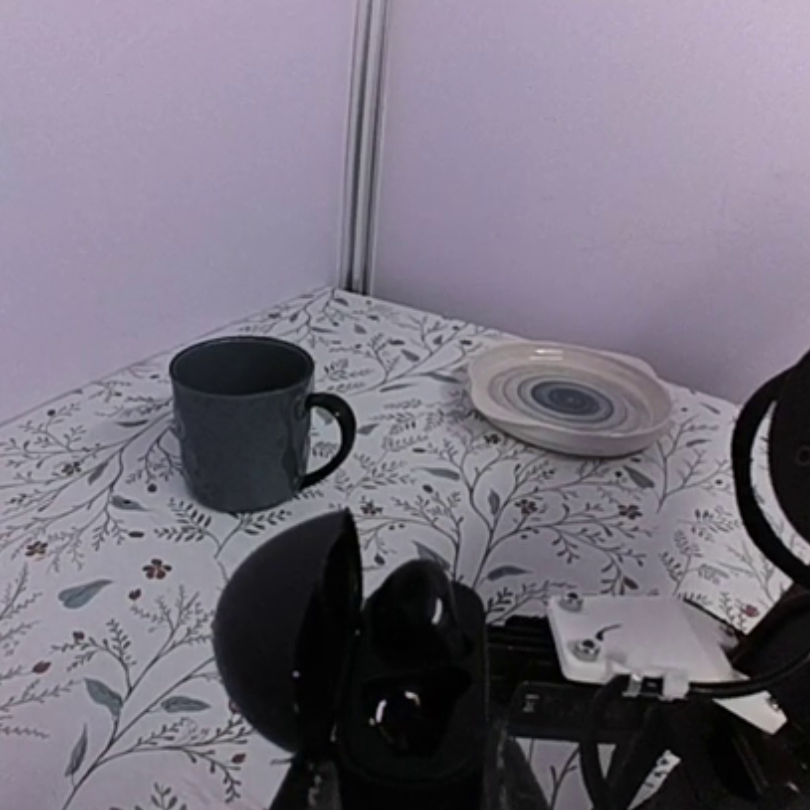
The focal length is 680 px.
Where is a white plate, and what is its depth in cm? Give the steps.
Location: (582, 403)
Endpoints: (470, 384), (669, 415)
Size in the image = sqrt((669 - 470)^2 + (415 - 384)^2) = 201 px
Physical size: about 17.6 cm
Depth = focal length * physical size / size in the image = 680 * 17.6 / 201 = 59.5 cm
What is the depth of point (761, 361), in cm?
65.6
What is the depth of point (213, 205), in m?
0.626
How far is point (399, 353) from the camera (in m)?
0.671
